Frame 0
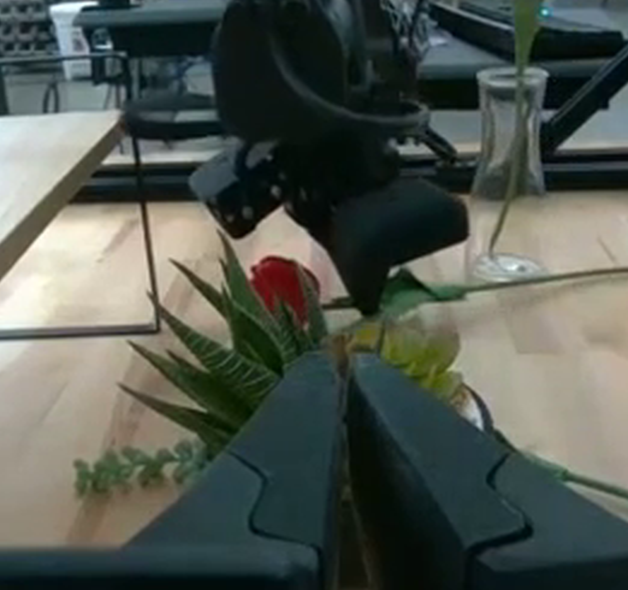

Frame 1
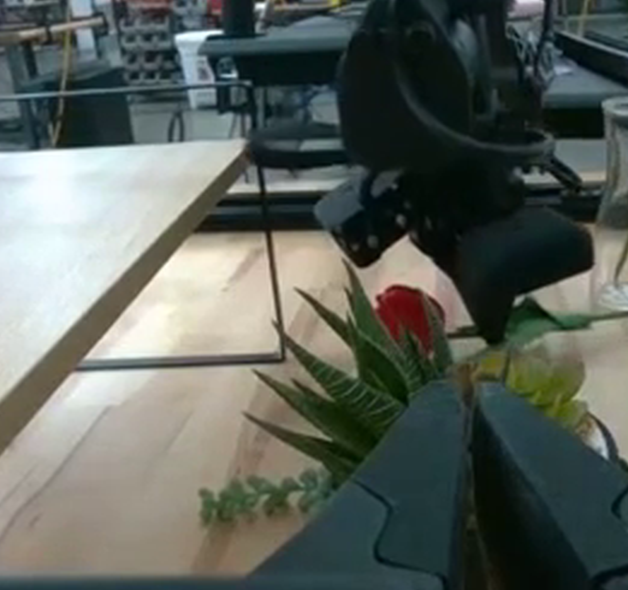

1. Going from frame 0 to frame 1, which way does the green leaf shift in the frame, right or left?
right
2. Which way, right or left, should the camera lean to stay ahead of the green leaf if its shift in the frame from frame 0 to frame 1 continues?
right
